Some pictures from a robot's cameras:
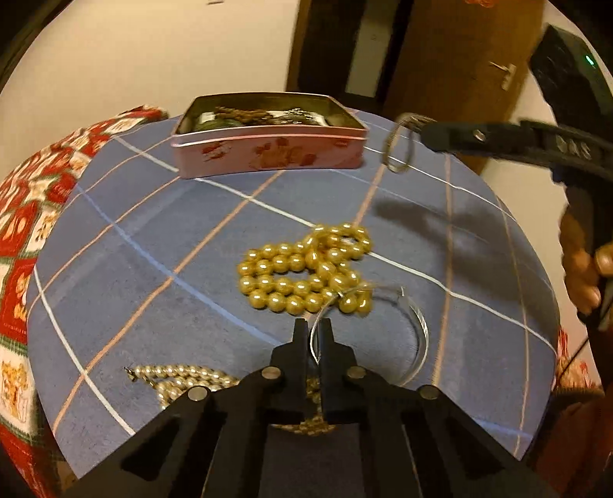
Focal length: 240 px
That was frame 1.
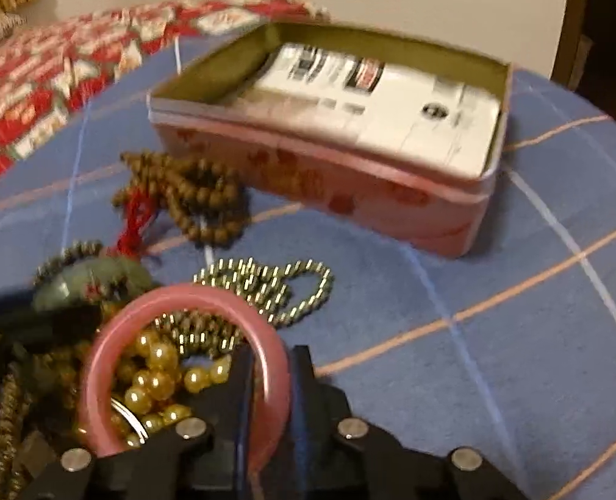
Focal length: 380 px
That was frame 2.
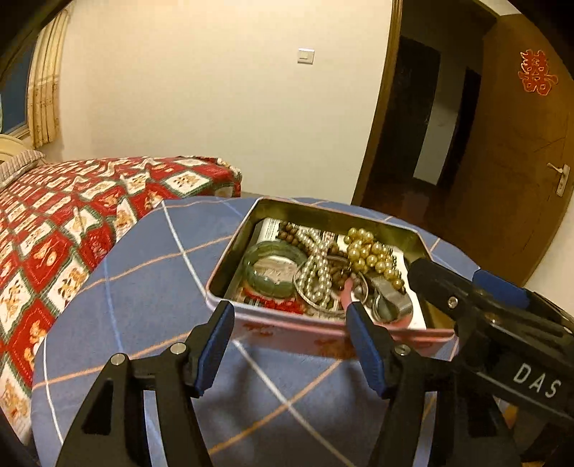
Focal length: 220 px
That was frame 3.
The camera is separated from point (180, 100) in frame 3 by 107.6 centimetres.
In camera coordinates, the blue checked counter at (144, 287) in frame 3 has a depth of 16.9 centimetres.
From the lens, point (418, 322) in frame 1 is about 13.5 centimetres away.
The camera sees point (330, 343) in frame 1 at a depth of 9.1 centimetres.
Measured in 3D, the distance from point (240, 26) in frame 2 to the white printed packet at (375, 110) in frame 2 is 29.3 centimetres.
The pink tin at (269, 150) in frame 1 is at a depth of 20.8 centimetres.
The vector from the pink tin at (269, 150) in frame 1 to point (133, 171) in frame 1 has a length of 15.3 centimetres.
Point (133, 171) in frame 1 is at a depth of 20.0 centimetres.
